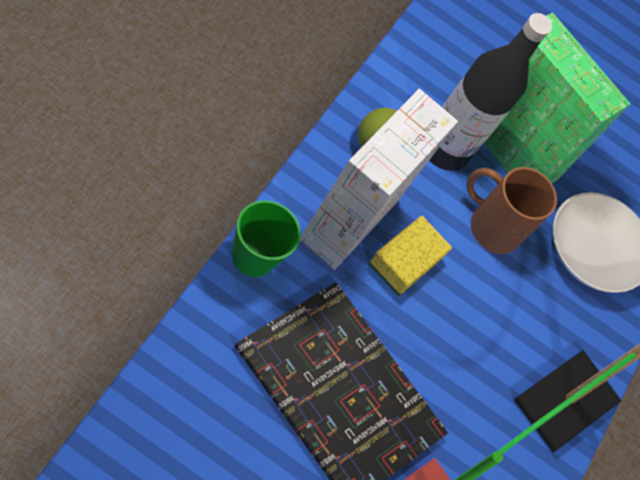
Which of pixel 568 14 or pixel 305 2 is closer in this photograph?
pixel 568 14

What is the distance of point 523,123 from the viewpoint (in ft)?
5.493

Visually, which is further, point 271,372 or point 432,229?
point 432,229

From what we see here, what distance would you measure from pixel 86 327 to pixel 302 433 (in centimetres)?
96.1

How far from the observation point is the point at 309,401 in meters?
1.492

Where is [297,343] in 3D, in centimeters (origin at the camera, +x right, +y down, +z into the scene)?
(-2.8, 12.9, 152.1)

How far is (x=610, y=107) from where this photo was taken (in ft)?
5.160

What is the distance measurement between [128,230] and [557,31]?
112.0 centimetres

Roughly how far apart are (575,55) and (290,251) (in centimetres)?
45.9

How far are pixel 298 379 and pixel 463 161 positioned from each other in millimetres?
414

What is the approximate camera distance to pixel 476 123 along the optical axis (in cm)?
161.3

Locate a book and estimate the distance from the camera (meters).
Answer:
(341, 389), 1.511 meters

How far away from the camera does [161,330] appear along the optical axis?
58.56 inches

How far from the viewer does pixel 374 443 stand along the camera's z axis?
4.897 feet

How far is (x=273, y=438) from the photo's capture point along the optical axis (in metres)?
1.469

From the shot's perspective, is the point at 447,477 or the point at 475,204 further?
the point at 475,204

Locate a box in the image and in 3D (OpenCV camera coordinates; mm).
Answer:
(377,178), at (67, -71, 1421)

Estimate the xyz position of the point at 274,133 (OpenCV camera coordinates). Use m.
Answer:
(-0.099, -0.231, 2.651)

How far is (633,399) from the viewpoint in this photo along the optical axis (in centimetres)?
262.6
